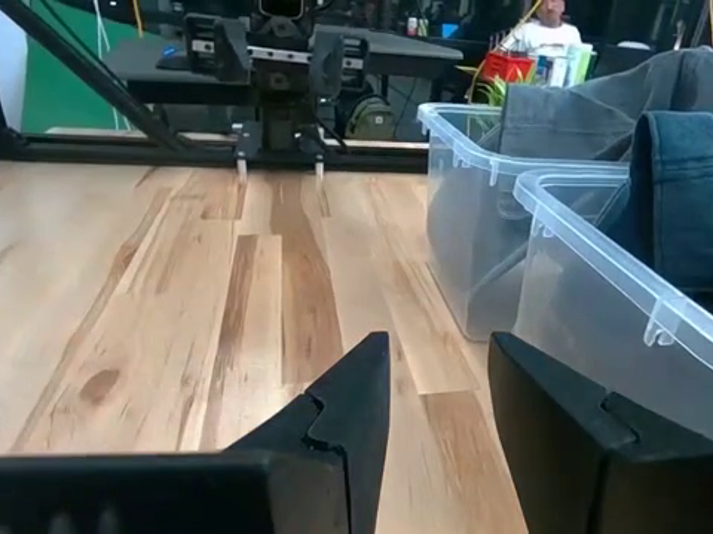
Which is closer to where the photo was taken from, the point at (532, 278) or the point at (560, 266)?
Answer:
the point at (560, 266)
Estimate the camera's range to the point at (591, 211). A rough figure will do.
Answer:
approx. 269mm
What's the z-distance of the point at (312, 169) from the camera? A rough figure will do.
Answer:
approx. 717mm
What is the depth value of the point at (553, 37)? A rough figure will do.
Answer:
approx. 2305mm
Could you estimate how much farther the point at (269, 163) is from the camera than the point at (282, 31)? A rough figure will do.
Answer:
approx. 206mm
Please estimate how far the point at (560, 266) lies from the point at (532, 278). A rough figure will do.
Answer:
approx. 39mm
Please give distance of the point at (553, 37) from the point at (591, 211). A rough figure will do.
Answer:
approx. 2472mm
